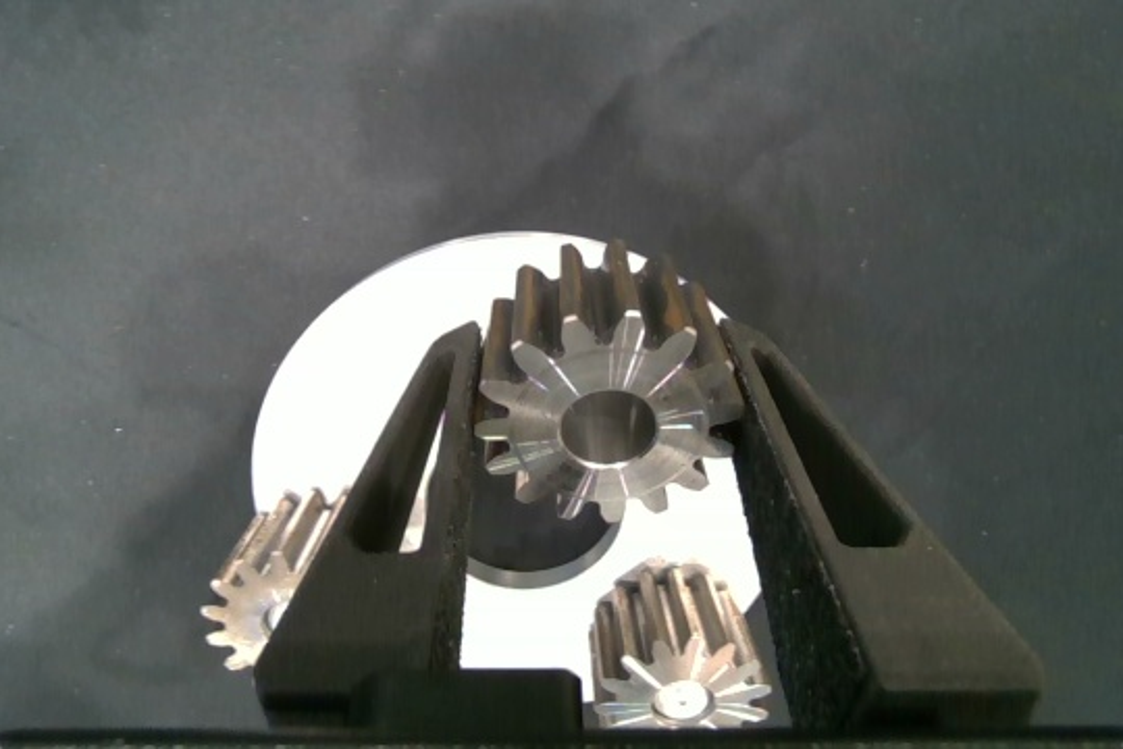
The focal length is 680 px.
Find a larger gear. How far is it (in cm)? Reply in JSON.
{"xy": [604, 354], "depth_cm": 9.9}
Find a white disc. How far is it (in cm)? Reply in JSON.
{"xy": [350, 363], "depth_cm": 15.9}
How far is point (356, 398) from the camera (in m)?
0.162
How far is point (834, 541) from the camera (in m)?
0.076
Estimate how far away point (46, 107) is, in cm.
14.2
